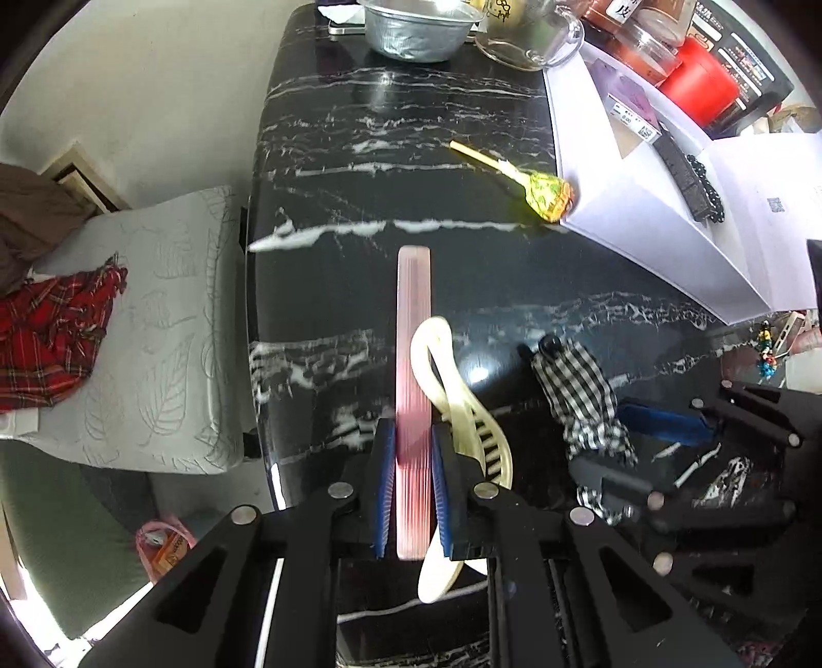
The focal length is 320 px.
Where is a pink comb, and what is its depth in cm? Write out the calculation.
Pixel: (412, 488)
Edge pixels: (395, 403), (429, 403)
Span in the image = 429 - 395 = 34 px
Real span ≈ 1.3 cm
Distance from the camera = focal length * real span / span in the image = 320 * 1.3 / 34 = 12.2 cm
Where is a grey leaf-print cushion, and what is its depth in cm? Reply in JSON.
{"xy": [158, 402], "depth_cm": 35.6}
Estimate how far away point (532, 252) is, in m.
0.15
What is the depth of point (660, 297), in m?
0.17
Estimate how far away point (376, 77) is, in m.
0.17
